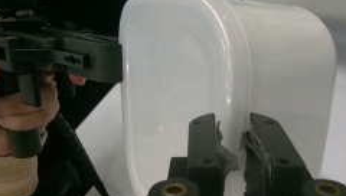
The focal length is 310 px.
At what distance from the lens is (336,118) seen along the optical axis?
0.793 feet

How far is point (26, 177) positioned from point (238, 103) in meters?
0.290

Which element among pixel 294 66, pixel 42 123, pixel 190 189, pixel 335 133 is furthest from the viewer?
pixel 42 123

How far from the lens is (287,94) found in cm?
12.8

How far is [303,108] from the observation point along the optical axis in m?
0.141

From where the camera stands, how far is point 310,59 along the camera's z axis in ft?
0.445

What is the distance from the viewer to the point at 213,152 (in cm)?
8.0

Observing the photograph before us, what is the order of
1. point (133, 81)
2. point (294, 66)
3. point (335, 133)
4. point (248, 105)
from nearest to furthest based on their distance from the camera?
point (248, 105)
point (294, 66)
point (133, 81)
point (335, 133)

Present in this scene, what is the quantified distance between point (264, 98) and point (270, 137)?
0.116 ft

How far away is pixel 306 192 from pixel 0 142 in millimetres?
290

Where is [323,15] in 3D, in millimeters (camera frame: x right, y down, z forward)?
(149, -82, 302)

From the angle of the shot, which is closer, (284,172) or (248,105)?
(284,172)

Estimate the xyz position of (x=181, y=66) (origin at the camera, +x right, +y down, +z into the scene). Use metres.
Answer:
(0.004, -0.014, 0.150)

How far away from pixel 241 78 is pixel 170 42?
0.063m

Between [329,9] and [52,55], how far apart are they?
0.831ft

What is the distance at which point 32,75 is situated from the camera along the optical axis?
0.720 feet

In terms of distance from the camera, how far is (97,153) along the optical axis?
1.526 feet

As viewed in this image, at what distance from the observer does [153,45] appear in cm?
17.2

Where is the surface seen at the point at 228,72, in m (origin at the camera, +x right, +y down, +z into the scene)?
(0.018, -0.008, 0.099)

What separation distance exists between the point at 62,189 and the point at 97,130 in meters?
0.112

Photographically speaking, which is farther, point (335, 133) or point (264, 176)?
point (335, 133)

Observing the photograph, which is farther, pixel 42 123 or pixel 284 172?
pixel 42 123

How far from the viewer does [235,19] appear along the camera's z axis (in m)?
0.105
